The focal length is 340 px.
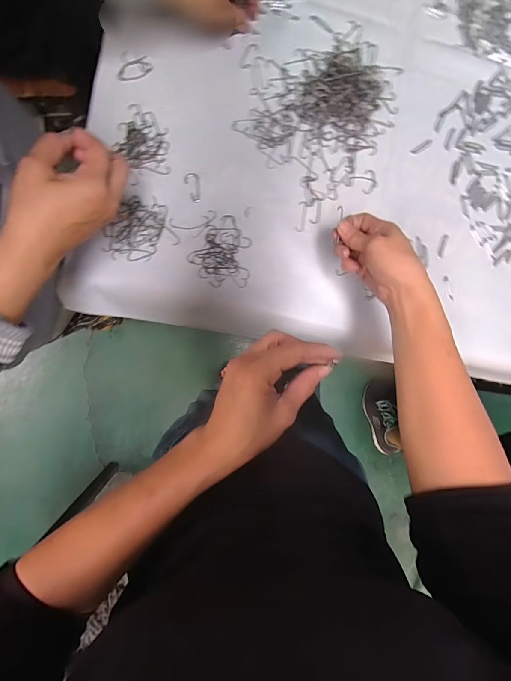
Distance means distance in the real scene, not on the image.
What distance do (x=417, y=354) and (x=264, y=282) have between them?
0.21 m

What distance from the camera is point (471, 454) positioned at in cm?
28.3

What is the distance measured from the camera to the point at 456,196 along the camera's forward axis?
47.8 centimetres

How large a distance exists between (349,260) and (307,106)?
23.1 cm

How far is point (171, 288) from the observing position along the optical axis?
44.4cm

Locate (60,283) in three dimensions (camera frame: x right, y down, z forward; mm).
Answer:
(-248, -72, 437)

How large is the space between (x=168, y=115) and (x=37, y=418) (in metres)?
1.13

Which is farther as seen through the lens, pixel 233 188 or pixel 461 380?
pixel 233 188

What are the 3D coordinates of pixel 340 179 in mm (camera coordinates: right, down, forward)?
(115, -217, 462)

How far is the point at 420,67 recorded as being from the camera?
47.0cm

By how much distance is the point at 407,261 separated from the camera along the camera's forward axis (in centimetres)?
33.8

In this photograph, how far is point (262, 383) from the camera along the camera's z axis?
0.821ft

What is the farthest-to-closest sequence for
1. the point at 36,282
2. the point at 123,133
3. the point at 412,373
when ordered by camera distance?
the point at 123,133
the point at 412,373
the point at 36,282

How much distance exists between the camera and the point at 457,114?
18.70 inches

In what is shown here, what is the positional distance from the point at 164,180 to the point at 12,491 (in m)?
1.28

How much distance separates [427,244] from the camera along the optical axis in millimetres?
472

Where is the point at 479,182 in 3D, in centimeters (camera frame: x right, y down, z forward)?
(31.4, -22.2, 48.0)

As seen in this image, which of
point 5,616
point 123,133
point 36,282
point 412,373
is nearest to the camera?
point 5,616

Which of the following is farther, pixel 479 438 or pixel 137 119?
pixel 137 119

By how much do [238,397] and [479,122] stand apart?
0.53 meters

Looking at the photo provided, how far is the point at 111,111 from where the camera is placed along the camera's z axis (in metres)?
0.43

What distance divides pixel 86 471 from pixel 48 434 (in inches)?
7.43

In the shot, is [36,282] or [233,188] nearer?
[36,282]
